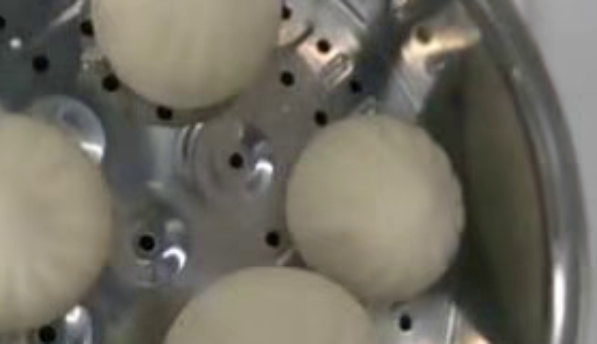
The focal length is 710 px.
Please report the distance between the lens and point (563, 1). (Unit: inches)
About 21.5 inches.
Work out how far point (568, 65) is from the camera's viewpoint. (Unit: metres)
About 0.534 metres.
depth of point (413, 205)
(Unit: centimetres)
About 26.1 centimetres.
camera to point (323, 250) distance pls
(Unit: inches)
About 10.4 inches.
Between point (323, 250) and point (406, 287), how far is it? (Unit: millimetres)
About 34 millimetres.
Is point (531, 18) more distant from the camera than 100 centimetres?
No.
